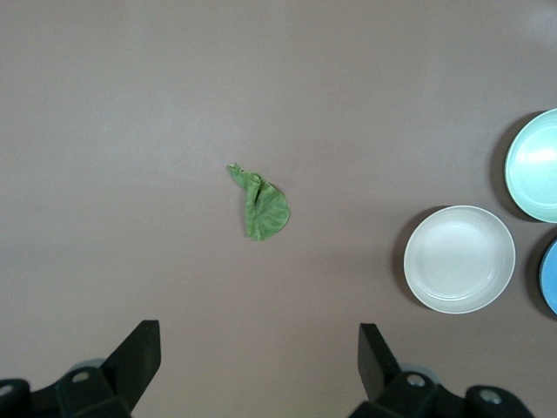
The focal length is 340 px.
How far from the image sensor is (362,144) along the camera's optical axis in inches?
23.52

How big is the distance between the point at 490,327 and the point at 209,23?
2.479 feet

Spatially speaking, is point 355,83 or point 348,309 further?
point 348,309

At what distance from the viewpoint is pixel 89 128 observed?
59.9 centimetres

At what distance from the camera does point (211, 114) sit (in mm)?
594

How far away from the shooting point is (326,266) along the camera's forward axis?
62.5 centimetres

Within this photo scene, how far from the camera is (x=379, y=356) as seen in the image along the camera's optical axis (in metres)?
0.12

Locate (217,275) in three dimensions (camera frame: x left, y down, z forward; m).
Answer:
(0.119, 0.117, 0.629)

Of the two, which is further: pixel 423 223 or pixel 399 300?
pixel 399 300

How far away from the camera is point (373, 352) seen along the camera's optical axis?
125 millimetres

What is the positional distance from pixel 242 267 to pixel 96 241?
27.6 cm

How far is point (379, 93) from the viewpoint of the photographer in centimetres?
58.7

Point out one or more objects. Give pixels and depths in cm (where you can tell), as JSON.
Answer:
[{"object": "mint plate", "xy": [535, 165], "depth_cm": 58.7}, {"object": "lettuce", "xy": [262, 207], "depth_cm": 60.4}, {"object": "beige plate", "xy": [460, 258], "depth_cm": 61.4}, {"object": "blue plate", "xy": [550, 279]}]

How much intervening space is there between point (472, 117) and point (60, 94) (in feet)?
2.39

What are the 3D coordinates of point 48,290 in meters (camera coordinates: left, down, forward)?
(0.443, 0.148, 0.636)

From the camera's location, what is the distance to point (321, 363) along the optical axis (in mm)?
647

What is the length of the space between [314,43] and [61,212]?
0.55 meters
